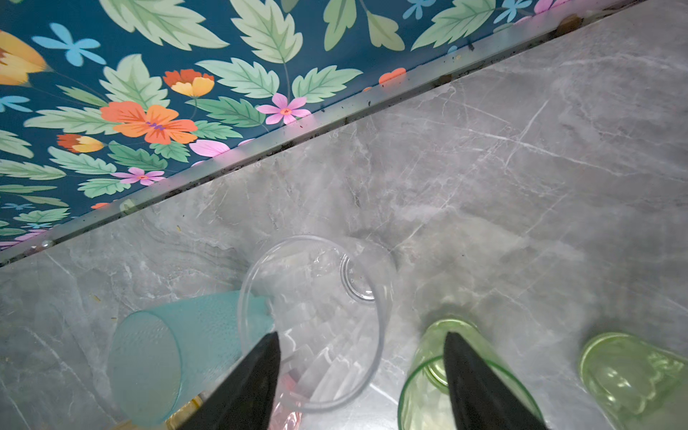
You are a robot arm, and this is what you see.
1. How far are you from the teal tumbler @ (175,348)? Measure from the fingertips. (Unit: centimetres) No need to be exact. Answer in JSON.
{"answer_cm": 16}
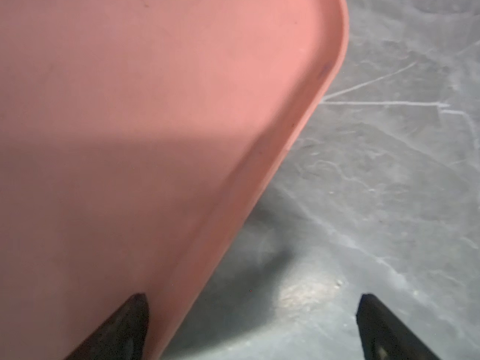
2. How far are you from the tray @ (125,72)? Measure from the fingertips. (Unit: centimetres) No need to be exact. Answer in JSON.
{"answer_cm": 10}
